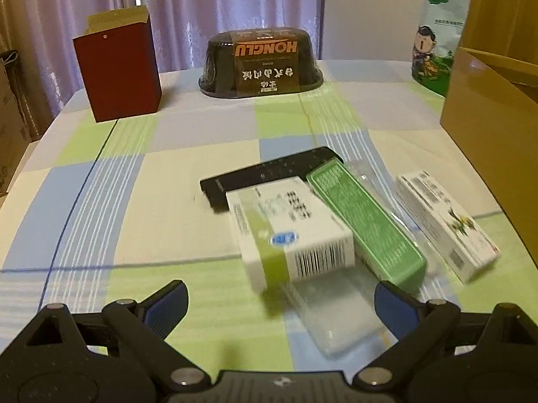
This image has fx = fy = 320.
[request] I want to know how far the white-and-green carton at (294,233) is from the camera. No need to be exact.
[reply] 21 centimeters
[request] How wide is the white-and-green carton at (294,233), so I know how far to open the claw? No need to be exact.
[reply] 7 centimeters
